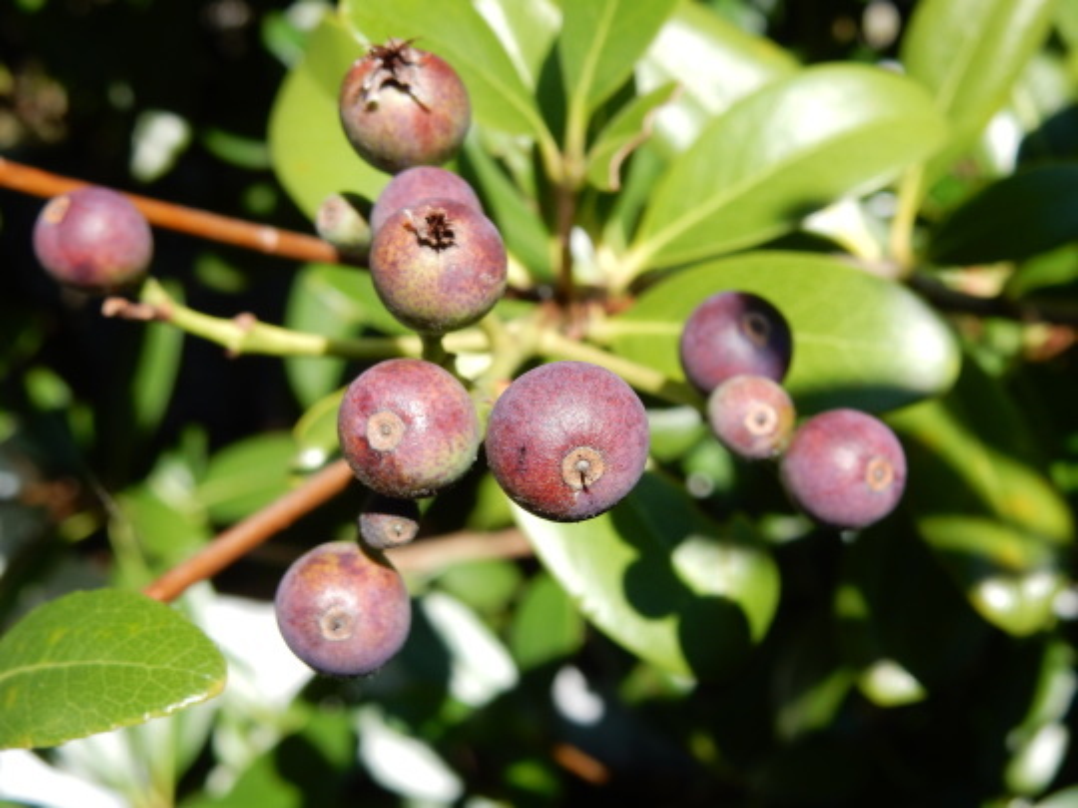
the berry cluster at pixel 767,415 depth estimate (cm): 12.3
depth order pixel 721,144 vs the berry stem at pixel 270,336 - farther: pixel 721,144
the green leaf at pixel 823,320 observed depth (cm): 14.1
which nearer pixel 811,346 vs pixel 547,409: pixel 547,409
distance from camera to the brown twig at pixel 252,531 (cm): 12.2
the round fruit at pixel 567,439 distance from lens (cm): 10.6
